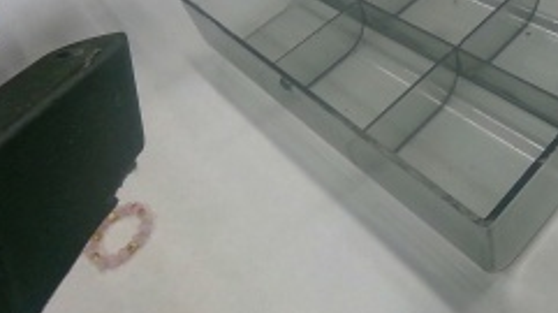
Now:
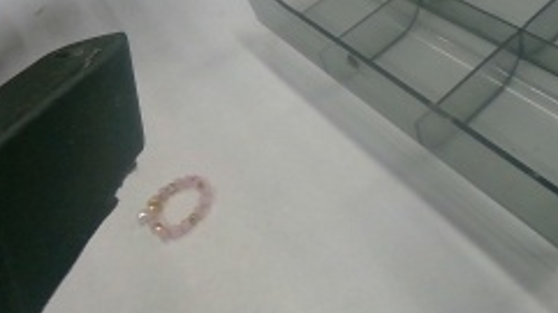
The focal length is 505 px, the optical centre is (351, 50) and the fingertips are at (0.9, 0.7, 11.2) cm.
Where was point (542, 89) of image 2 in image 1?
[480, 107]
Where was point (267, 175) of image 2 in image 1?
[208, 200]
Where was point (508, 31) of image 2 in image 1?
[444, 50]
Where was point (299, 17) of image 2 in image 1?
[237, 41]
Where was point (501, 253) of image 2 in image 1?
[432, 275]
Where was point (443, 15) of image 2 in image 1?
[386, 33]
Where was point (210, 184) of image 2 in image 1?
[150, 211]
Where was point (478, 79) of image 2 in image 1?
[416, 99]
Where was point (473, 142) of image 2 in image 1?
[396, 168]
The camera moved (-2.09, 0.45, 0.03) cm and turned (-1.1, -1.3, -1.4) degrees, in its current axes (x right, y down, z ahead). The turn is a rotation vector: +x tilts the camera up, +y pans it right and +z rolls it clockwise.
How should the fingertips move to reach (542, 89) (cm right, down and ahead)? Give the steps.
Match in image 1: (480, 107)
Lens distortion: small
Without the rotation = (480, 107) rotated by (1.1, 1.3, 1.4) degrees = (491, 101)
Shift in x = 491 - 542 = -51 px
Pixels from centre = 491 - 351 = 140 px
Depth = (focal length * move right - pixels from centre * move ahead) / shift = (505 * (-2.09) - 140 * 0.03) / (-51) = (-1055.45 - 4.2) / (-51) = -1059.65 / (-51) = 20.8 cm
Right of the camera = (x - centre x) * depth / focal length = (542 - 351) * 20.8 / 505 = 7.9 cm
Down from the camera = (y - centre y) * depth / focal length = (89 - 50) * 20.8 / 505 = 1.6 cm
From the fingertips = (right, down, depth) - fingertips = (7.9, 1.6, 20.8) - (0.9, 0.7, 11.2) = (7.0, 0.9, 9.6) cm
Is that point where the fingertips would close? no
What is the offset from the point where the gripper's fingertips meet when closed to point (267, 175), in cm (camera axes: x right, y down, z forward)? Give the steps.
Match in image 1: (208, 200)
Lens distortion: small
Without the rotation = (208, 200) rotated by (1.1, 1.3, 1.4) degrees = (218, 185)
Shift in x = 218 - 267 = -49 px
Pixels from centre = 218 - 351 = -133 px
Depth = (focal length * move right - pixels from centre * move ahead) / shift = (505 * (-2.09) - (-133) * 0.03) / (-49) = (-1055.45 - (-3.99)) / (-49) = -1051.46 / (-49) = 21.5 cm
Right of the camera = (x - centre x) * depth / focal length = (267 - 351) * 21.5 / 505 = -3.6 cm
Down from the camera = (y - centre y) * depth / focal length = (175 - 50) * 21.5 / 505 = 5.3 cm
From the fingertips = (right, down, depth) - fingertips = (-3.6, 5.3, 21.5) - (0.9, 0.7, 11.2) = (-4.5, 4.6, 10.3) cm
Is that point where the fingertips would close? no
